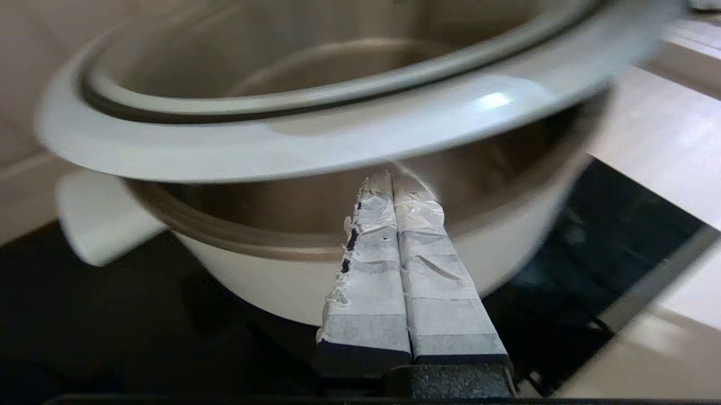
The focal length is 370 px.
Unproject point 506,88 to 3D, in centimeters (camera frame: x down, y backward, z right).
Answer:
(-4.1, -12.5, 5.0)

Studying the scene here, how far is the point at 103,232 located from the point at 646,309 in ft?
1.19

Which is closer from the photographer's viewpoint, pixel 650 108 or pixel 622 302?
pixel 622 302

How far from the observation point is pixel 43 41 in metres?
0.32

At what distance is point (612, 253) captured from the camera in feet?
0.95

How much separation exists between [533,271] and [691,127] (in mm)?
266

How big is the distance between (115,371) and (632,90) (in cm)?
57.6

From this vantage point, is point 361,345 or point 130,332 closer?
point 361,345

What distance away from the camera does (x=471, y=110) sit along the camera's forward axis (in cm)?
12.1

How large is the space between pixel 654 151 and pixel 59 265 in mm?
567

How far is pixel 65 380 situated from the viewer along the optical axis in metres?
0.25

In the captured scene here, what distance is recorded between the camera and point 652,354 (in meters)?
0.24

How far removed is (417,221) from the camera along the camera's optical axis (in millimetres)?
109

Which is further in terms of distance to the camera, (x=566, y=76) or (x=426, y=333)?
(x=566, y=76)

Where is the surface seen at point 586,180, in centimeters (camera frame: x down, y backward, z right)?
(-2.5, -34.1, 21.0)

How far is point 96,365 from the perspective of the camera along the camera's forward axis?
0.26 m

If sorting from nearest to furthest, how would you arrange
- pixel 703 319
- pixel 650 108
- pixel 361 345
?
pixel 361 345, pixel 703 319, pixel 650 108

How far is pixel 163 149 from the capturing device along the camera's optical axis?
0.14 meters

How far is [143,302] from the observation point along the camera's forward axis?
0.28 metres

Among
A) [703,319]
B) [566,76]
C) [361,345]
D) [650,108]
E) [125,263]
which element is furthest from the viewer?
[650,108]

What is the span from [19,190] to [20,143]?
47 millimetres

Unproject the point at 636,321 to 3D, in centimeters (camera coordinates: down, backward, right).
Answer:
(8.1, -25.9, 19.7)

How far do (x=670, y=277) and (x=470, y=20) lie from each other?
0.26 m
